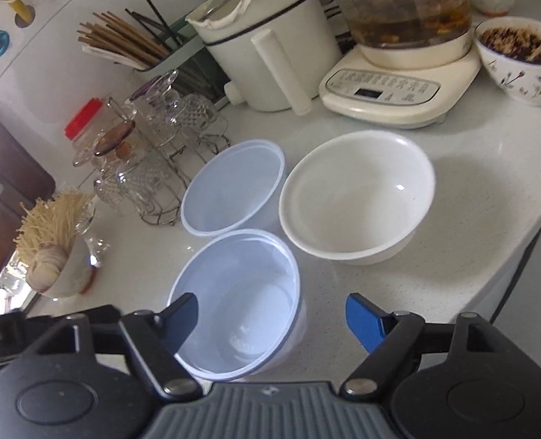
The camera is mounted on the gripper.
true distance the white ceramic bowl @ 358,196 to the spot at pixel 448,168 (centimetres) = 8.8
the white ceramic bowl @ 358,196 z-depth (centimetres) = 26.5
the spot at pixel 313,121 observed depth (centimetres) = 36.3
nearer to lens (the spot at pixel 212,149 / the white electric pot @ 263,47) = white electric pot @ 263,47
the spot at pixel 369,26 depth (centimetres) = 26.9
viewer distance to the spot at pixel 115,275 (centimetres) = 38.7
